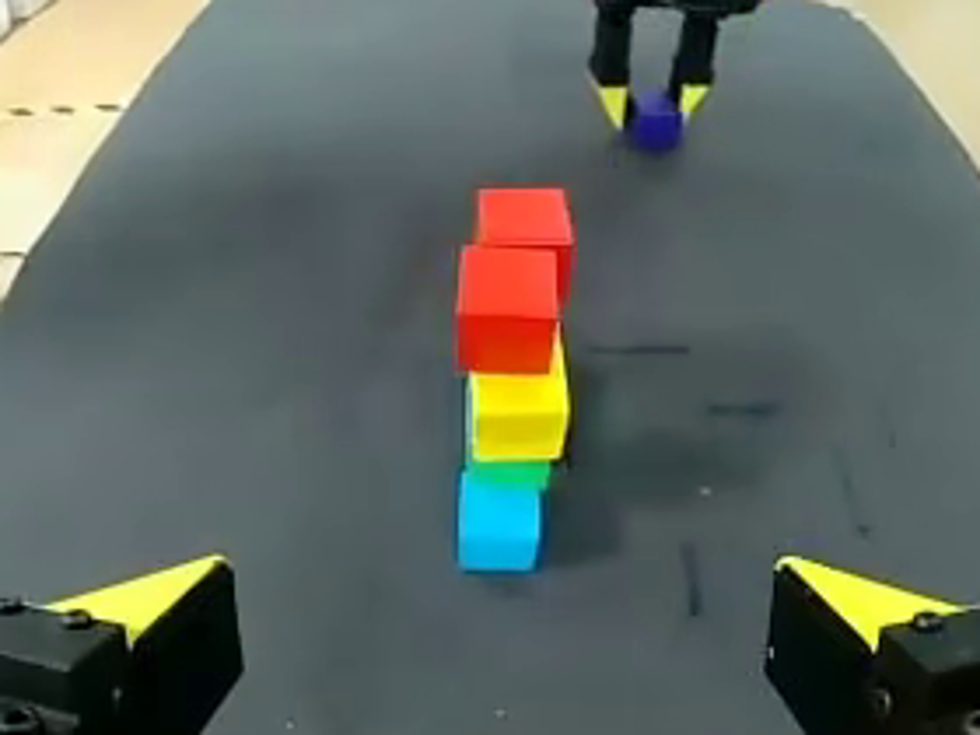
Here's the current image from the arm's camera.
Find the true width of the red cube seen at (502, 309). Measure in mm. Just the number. 31
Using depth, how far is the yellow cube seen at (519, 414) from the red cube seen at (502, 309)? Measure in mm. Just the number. 35
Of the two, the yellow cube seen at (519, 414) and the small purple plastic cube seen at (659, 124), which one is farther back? small purple plastic cube
